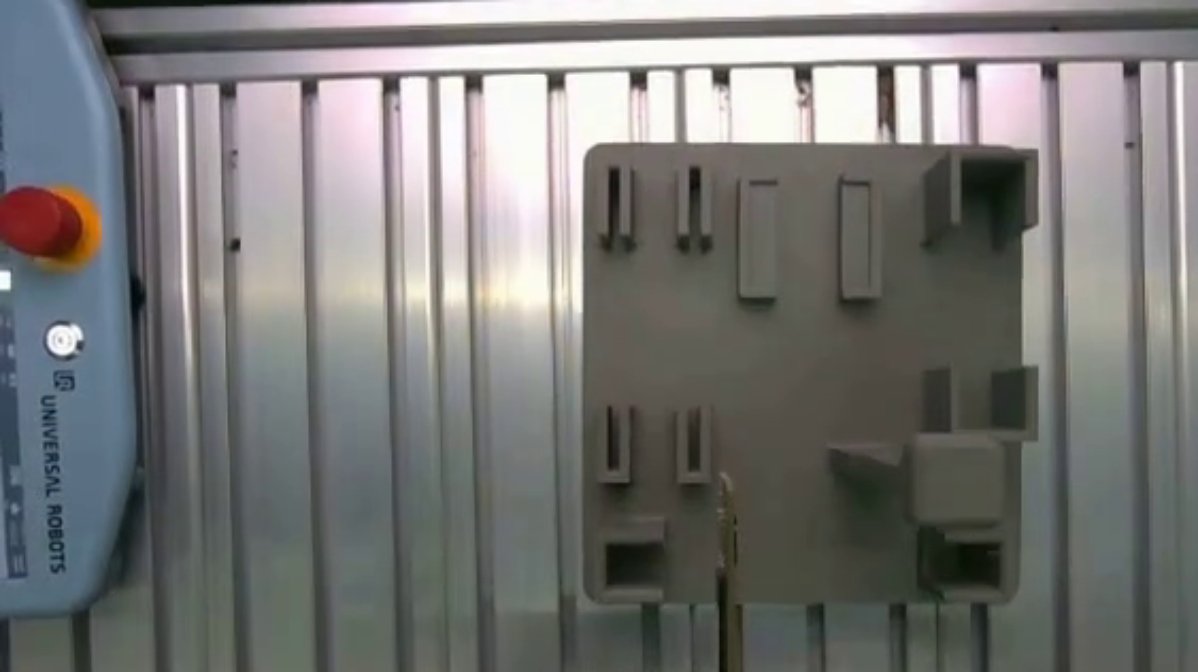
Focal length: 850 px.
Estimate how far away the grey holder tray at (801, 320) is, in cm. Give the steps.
Real span ≈ 21.6 cm
Edge pixels: (809, 145), (809, 600)
Span in pixels = 600 - 145 = 455 px
Distance from the camera = focal length * real span / span in pixels = 850 * 21.6 / 455 = 40.4 cm
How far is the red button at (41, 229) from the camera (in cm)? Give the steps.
Real span ≈ 2.8 cm
Edge pixels: (41, 190), (41, 256)
Span in pixels = 256 - 190 = 66 px
Distance from the camera = focal length * real span / span in pixels = 850 * 2.8 / 66 = 36.1 cm
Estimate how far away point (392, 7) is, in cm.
40.4
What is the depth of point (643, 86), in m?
0.411
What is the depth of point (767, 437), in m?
0.399
